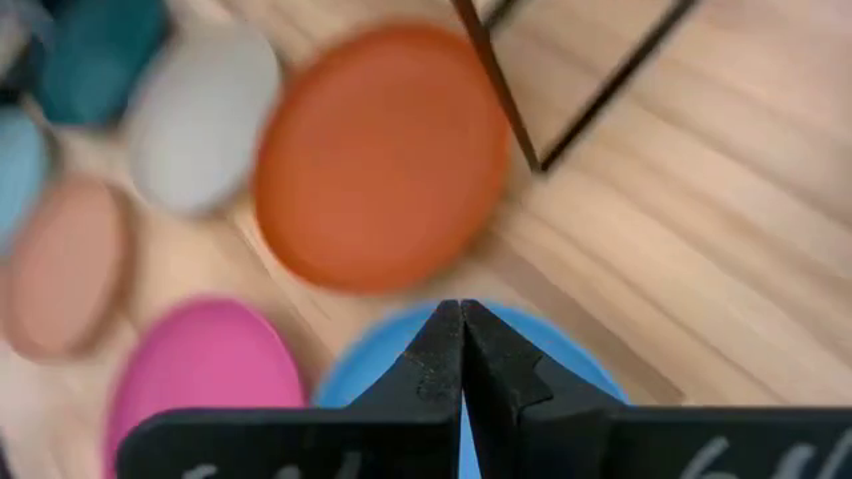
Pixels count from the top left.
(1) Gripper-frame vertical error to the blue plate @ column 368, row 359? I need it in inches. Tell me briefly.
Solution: It's 3.9 inches down in the gripper's frame.
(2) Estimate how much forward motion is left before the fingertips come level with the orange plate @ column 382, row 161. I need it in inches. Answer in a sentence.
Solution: The approach-axis offset between the TCP and the orange plate @ column 382, row 161 is 8.1 inches.
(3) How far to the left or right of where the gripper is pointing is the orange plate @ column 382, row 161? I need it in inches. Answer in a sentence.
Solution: Relative to the jaws, the side-to-side position of the orange plate @ column 382, row 161 is 1.6 inches to the left.
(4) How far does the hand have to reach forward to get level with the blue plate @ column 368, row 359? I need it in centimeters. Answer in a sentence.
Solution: The fingertips would come level with the blue plate @ column 368, row 359 after a forward move of 12.0 centimeters.
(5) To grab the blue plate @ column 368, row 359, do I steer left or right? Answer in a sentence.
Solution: The blue plate @ column 368, row 359 lies to the gripper's left.
